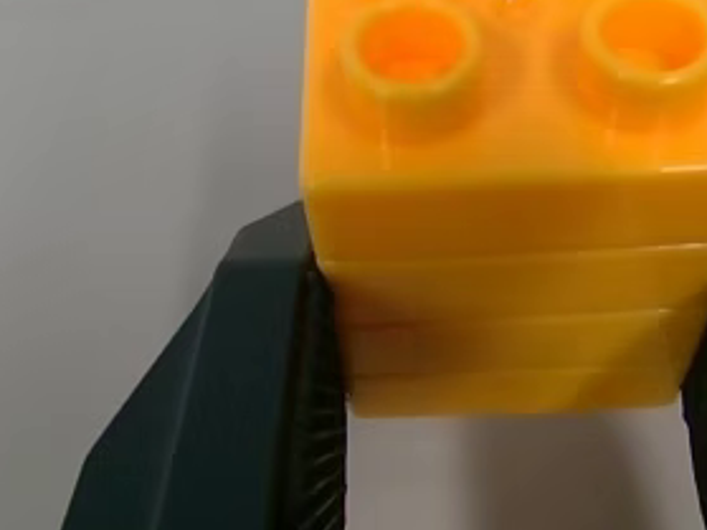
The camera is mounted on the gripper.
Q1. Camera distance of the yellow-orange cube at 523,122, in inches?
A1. 2.7 in.

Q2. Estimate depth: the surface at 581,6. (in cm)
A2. 7.3 cm.

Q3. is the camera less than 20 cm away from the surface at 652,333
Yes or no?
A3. Yes.

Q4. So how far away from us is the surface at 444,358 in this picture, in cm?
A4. 8.5 cm.

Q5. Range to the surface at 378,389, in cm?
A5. 9.0 cm.

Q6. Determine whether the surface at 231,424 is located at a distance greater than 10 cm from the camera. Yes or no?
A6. No.

